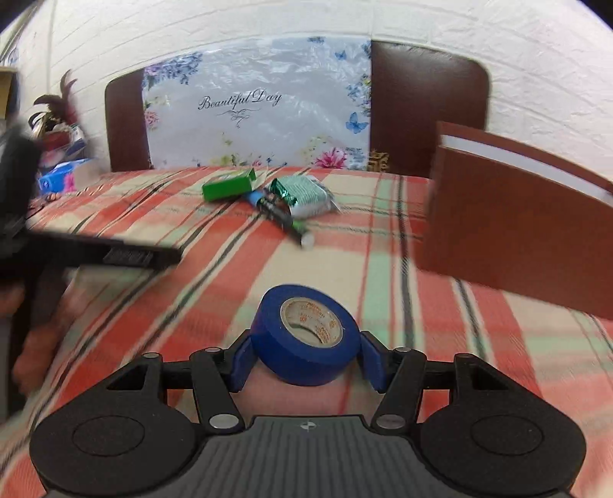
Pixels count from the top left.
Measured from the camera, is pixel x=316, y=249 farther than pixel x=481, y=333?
yes
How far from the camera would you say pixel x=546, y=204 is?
144 millimetres
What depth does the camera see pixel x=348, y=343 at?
120 millimetres
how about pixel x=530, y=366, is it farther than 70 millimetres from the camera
yes
